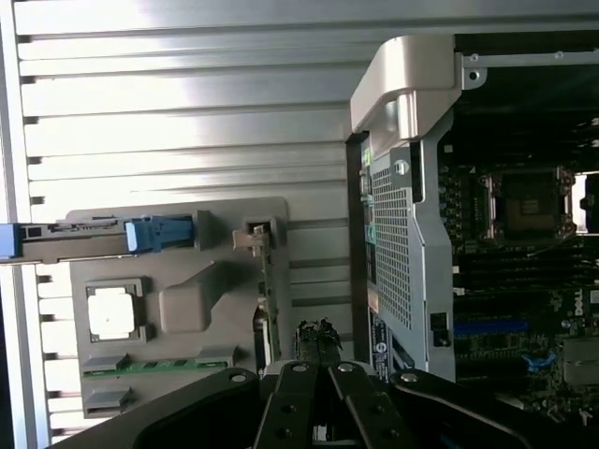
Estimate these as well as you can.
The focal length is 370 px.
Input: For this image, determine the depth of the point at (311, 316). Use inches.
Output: ~14.9 inches
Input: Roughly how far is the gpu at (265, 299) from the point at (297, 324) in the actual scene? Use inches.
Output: ~3.8 inches
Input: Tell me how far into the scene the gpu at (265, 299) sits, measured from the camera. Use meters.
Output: ~0.294 meters
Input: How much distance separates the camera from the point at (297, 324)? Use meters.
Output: ~0.379 meters
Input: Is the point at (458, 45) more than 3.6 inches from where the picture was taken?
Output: Yes
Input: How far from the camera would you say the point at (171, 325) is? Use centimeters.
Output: ~22.9 centimeters
